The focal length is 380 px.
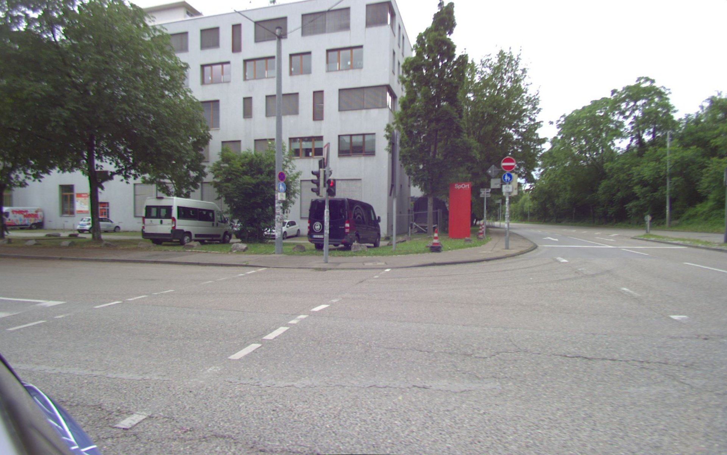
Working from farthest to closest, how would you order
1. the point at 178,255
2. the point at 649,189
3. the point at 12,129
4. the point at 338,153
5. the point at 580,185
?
the point at 580,185
the point at 649,189
the point at 338,153
the point at 12,129
the point at 178,255

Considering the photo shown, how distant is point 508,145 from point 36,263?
2872 cm

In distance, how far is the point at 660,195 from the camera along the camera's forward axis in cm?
4022

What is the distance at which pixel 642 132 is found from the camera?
45.4 metres

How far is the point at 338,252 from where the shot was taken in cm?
1669

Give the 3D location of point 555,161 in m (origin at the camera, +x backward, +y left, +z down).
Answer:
(-57.39, -30.01, -9.59)

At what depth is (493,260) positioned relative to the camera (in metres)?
13.7

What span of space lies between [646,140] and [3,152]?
5703 centimetres

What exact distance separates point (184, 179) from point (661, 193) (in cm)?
4835

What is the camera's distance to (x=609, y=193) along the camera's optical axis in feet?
174

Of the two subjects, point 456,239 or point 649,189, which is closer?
point 456,239

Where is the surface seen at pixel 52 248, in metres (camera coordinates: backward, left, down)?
(-20.22, 16.36, 1.15)

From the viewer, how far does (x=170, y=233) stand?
18.9 m

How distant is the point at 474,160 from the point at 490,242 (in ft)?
15.9

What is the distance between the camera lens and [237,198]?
763 inches

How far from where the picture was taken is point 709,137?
38168 millimetres

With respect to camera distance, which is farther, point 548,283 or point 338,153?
point 338,153

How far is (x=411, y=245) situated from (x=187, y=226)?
11837mm

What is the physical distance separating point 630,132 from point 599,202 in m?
15.4

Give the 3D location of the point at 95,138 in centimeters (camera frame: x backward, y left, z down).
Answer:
(-1865, 1296, -417)

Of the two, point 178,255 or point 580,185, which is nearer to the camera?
point 178,255

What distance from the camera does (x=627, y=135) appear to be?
44.3 metres

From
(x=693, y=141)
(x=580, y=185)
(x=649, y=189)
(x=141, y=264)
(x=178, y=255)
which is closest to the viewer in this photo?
(x=141, y=264)
